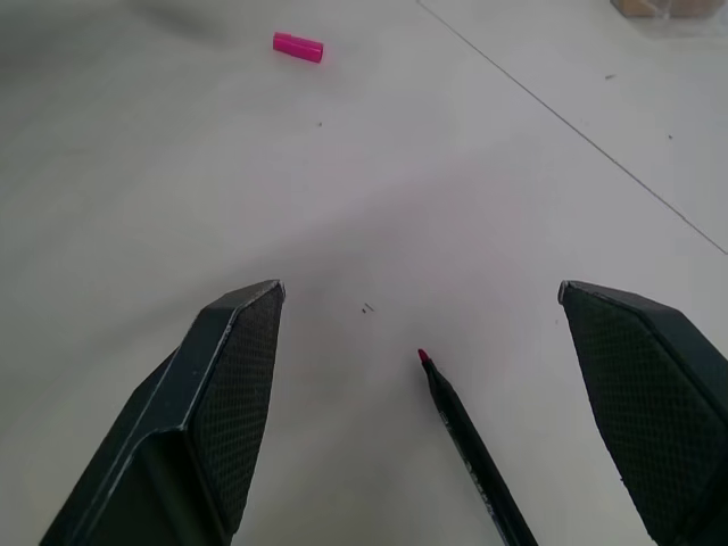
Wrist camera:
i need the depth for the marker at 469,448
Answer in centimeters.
Estimated at 16.8 centimeters.

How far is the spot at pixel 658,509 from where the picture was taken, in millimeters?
Somewhere near 67 millimeters.

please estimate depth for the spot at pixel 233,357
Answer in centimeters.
Close to 7.0 centimeters.

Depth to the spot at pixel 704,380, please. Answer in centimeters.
The camera is 6.0 centimeters from the spot at pixel 704,380.

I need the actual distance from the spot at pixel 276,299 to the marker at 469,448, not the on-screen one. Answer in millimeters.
Best guess: 108 millimeters.

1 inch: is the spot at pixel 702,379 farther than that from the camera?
yes

